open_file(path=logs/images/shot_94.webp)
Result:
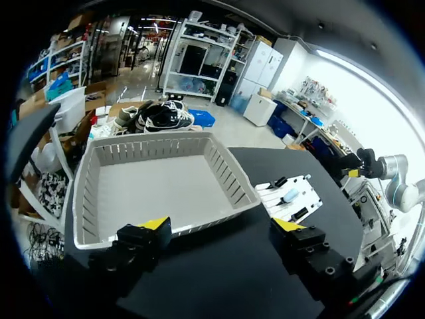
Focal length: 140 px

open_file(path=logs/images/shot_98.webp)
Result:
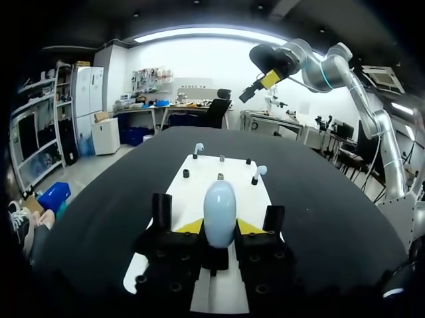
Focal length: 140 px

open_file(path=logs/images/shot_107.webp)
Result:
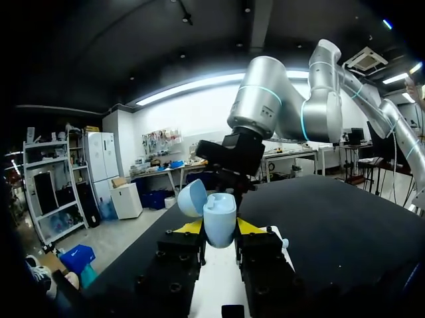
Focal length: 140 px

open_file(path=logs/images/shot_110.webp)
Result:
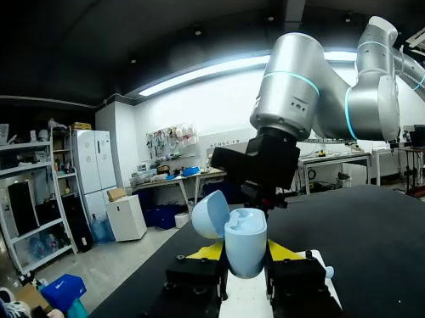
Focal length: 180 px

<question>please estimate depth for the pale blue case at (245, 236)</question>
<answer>0.1 m</answer>
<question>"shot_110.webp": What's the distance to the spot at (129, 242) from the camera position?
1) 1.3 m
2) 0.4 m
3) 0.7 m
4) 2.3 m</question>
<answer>4</answer>
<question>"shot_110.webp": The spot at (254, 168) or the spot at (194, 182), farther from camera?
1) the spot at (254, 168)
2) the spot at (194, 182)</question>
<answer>2</answer>
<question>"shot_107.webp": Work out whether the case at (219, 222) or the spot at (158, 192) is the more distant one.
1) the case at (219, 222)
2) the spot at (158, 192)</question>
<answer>2</answer>
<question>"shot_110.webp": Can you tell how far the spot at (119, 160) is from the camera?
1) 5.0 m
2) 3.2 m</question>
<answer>2</answer>
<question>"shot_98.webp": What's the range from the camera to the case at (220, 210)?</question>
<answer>0.1 m</answer>
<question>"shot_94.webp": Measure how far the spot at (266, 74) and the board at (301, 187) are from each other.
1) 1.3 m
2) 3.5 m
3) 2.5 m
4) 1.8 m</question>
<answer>2</answer>
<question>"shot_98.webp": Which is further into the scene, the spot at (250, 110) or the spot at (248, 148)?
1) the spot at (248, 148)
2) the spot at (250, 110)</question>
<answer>2</answer>
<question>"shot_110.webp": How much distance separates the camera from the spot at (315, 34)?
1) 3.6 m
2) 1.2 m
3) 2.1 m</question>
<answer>3</answer>
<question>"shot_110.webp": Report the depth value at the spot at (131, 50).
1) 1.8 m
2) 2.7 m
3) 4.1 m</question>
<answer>2</answer>
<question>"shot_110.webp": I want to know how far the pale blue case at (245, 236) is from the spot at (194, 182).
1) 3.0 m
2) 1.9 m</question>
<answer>1</answer>
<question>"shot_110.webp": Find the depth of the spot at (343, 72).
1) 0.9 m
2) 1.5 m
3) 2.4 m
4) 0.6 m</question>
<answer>3</answer>
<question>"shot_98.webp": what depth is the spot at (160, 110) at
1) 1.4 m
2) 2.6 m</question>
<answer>2</answer>
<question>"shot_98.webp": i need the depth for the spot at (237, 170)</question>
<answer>0.3 m</answer>
